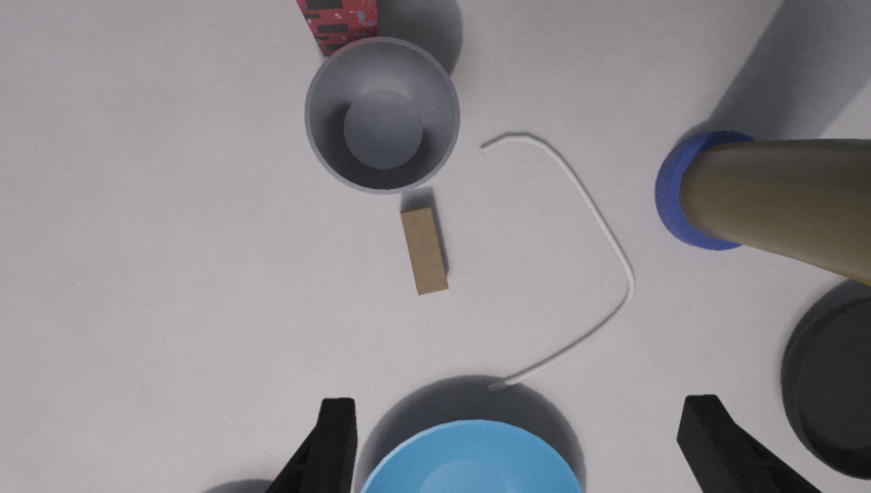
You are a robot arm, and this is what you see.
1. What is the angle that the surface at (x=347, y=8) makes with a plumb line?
Approx. 0 deg.
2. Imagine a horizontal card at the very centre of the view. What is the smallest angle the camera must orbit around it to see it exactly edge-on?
Approx. 82 deg.
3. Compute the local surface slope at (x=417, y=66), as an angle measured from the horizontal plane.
Approx. 81 deg.
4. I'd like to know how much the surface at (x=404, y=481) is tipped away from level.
Approx. 33 deg.
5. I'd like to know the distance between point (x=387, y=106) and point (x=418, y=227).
Approx. 3.6 in.
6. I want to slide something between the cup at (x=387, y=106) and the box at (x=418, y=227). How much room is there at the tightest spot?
Approx. 1.0 in.
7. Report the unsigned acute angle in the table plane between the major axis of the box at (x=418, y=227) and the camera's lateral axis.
Approx. 78 deg.
